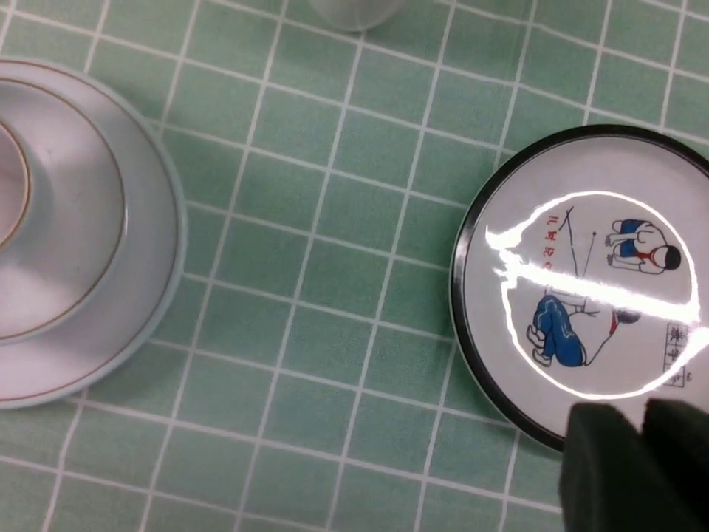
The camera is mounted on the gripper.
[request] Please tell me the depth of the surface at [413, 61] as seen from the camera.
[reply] 0.399 meters
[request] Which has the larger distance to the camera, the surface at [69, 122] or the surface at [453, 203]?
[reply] the surface at [453, 203]
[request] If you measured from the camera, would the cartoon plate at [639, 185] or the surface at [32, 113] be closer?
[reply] the surface at [32, 113]
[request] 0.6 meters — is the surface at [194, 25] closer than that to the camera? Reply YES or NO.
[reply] YES
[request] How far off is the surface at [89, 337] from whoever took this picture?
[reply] 0.353 meters
